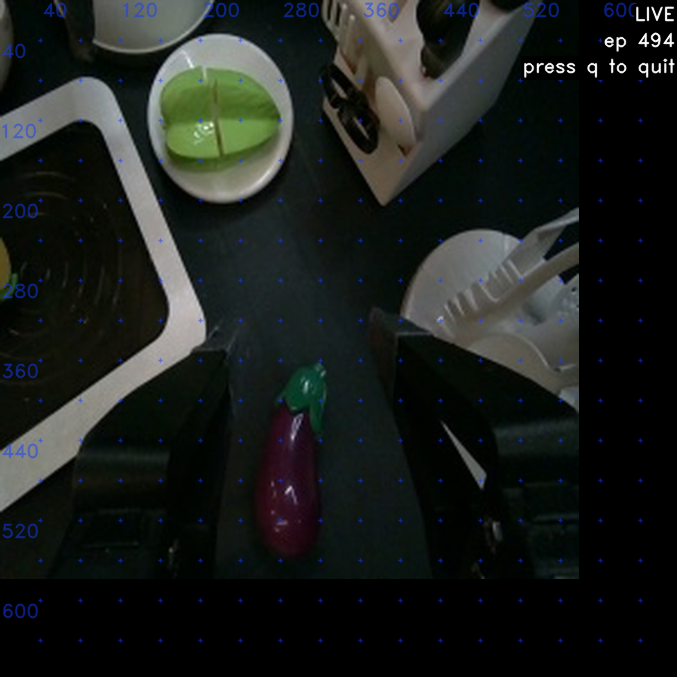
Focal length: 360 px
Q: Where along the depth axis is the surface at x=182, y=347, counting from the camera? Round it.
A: 0.19 metres.
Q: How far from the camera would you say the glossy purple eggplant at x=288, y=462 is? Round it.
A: 0.18 metres.
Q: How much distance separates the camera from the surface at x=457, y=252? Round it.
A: 0.23 metres.
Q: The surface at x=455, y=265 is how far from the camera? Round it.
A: 0.23 metres.
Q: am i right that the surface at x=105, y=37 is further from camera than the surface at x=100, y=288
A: Yes.
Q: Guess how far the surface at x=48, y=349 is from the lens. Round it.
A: 0.19 metres.
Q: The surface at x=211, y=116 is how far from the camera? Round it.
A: 0.21 metres.
